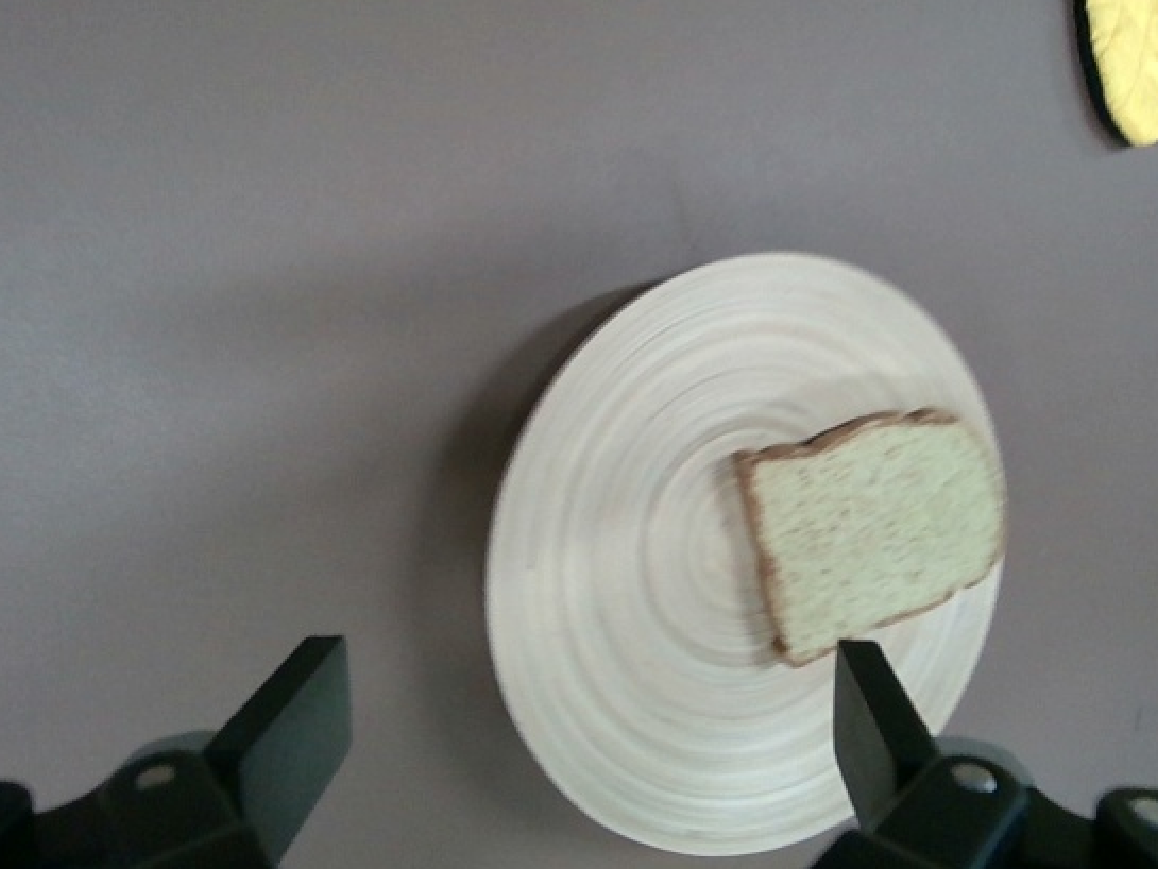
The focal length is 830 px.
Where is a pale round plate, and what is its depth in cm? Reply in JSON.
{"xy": [653, 702], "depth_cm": 41.0}
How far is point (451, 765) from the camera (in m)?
0.39
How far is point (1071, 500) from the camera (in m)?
0.57
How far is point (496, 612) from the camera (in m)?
0.35
